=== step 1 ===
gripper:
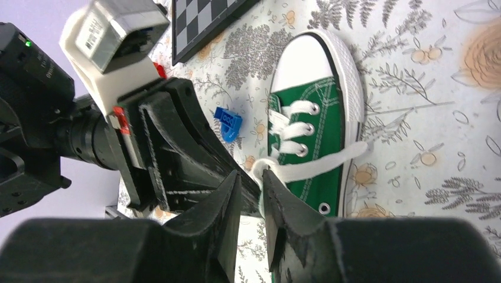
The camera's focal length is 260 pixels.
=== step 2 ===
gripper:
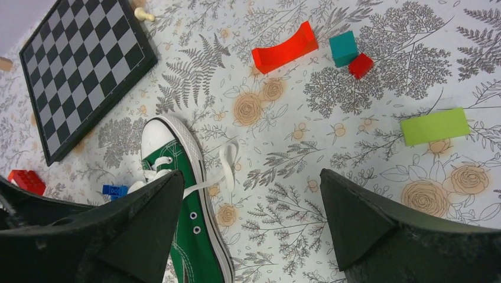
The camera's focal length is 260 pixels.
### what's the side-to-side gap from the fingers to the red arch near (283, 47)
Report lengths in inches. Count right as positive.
1.5

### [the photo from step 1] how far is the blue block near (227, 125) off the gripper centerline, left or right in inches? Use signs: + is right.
-1.2

